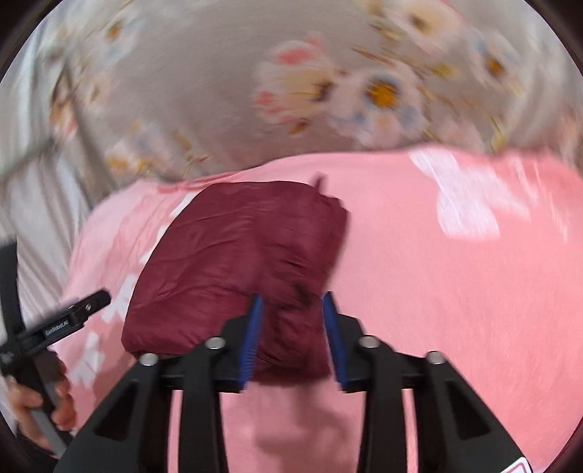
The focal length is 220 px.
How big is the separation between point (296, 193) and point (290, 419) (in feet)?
0.632

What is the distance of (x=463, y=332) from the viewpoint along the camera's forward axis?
0.143 meters

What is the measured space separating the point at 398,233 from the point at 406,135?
316 mm

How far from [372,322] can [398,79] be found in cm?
44.3

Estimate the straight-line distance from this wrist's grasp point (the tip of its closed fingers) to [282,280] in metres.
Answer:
0.030

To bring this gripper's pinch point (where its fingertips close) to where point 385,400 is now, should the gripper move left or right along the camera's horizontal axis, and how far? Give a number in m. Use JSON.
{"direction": "right", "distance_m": 0.027}

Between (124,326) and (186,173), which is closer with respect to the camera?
(124,326)

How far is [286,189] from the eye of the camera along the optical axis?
0.213 m

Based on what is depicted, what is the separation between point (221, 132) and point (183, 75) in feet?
0.584

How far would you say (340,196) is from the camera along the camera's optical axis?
0.329 m

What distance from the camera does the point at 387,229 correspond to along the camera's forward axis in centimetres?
26.4

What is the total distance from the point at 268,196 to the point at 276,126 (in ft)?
1.057

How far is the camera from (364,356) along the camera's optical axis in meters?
0.074

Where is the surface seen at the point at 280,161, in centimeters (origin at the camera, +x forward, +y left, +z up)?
(43.9, 2.6, 17.1)

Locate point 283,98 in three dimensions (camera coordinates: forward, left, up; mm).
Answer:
(388, 20, 299)

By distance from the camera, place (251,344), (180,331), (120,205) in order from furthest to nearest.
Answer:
(120,205)
(180,331)
(251,344)

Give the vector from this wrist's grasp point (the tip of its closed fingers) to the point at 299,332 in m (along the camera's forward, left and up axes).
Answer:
(0.006, -0.003, -0.019)

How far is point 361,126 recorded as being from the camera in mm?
431

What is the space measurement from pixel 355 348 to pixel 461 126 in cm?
55.6

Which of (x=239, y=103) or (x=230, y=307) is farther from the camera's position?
(x=239, y=103)

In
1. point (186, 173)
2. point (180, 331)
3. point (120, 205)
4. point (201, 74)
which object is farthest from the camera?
point (186, 173)

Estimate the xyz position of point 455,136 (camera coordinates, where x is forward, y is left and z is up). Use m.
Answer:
(0.383, -0.382, 0.255)

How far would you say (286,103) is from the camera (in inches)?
15.69

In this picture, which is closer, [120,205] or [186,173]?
[120,205]

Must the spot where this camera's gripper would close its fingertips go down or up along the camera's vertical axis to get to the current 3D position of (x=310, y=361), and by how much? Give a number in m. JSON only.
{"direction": "down", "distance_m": 0.042}

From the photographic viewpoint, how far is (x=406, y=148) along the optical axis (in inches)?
16.79

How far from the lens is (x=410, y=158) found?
390 millimetres
